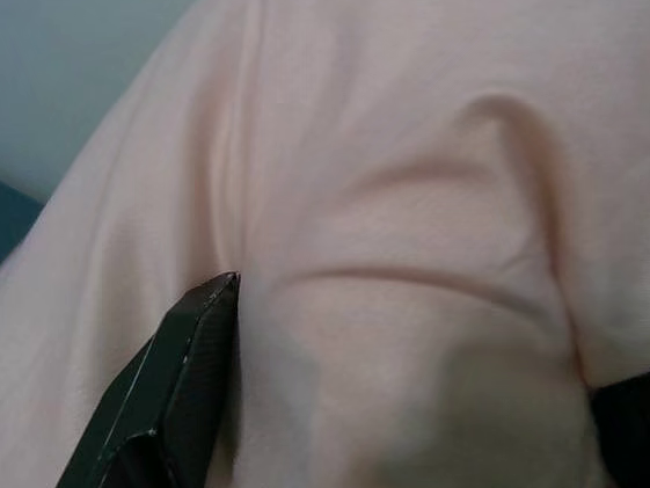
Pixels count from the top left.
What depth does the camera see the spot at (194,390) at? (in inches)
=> 3 inches
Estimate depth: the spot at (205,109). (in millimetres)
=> 118 millimetres
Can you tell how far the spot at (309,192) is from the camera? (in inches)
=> 3 inches
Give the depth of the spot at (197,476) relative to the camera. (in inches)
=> 3 inches
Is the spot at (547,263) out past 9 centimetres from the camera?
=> no
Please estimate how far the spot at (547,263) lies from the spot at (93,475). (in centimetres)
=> 7 centimetres
